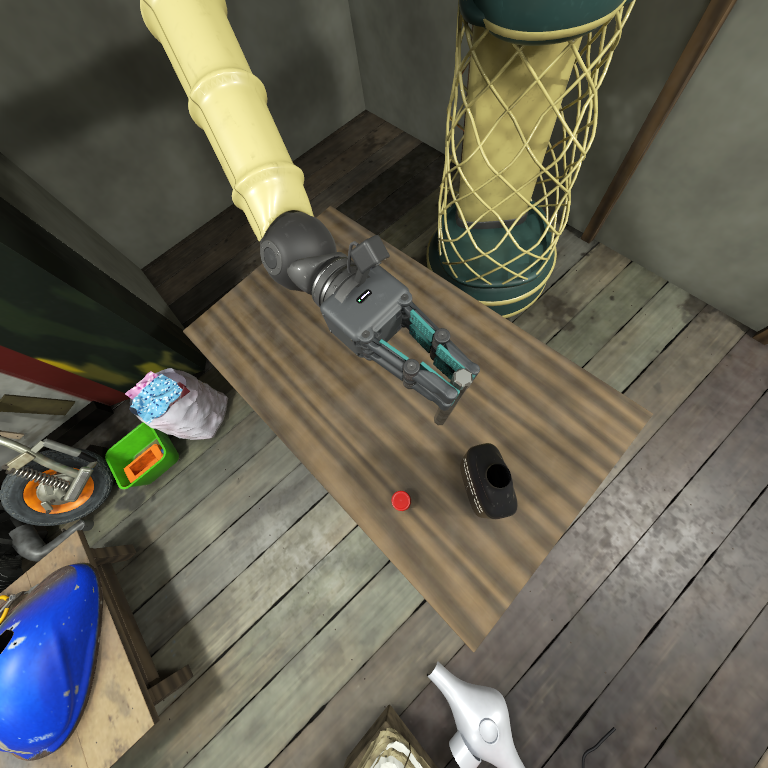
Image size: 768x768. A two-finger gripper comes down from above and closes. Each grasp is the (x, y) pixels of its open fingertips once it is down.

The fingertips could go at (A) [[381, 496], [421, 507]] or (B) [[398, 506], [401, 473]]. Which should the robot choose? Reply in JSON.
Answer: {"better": "A", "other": "finger_hits_object"}

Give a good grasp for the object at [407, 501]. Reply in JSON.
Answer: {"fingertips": [[397, 515], [405, 487]]}

